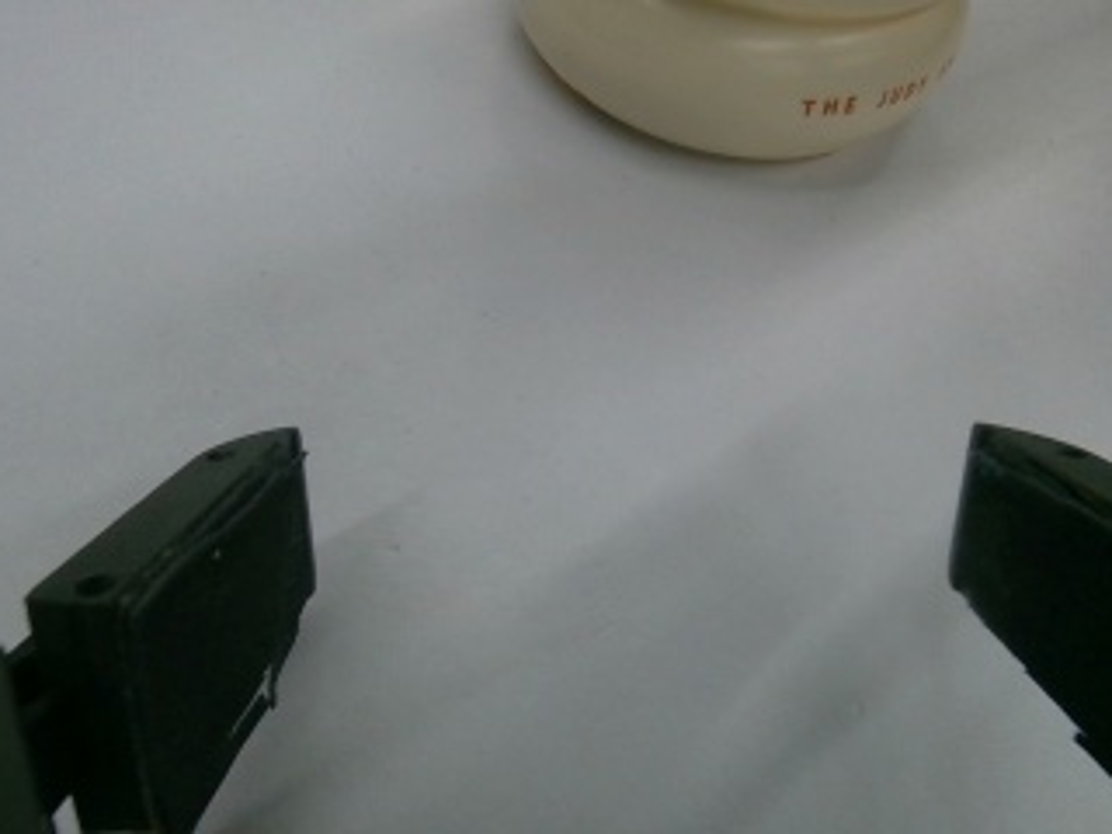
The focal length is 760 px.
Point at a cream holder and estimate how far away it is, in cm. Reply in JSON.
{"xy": [755, 78], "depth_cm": 14.1}
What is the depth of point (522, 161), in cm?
16.0
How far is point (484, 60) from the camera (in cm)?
17.5
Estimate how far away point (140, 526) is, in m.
0.068
